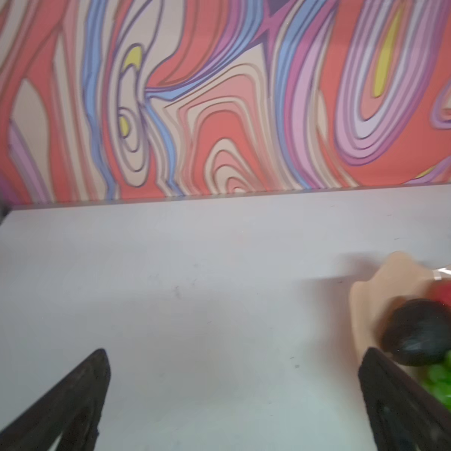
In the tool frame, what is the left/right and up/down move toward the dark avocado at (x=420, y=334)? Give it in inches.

right 8 in, down 5 in

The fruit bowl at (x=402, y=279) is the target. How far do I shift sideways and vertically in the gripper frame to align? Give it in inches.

right 9 in, down 5 in

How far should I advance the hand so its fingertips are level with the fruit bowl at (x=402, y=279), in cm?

21 cm

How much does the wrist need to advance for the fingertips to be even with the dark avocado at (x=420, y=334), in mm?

128 mm

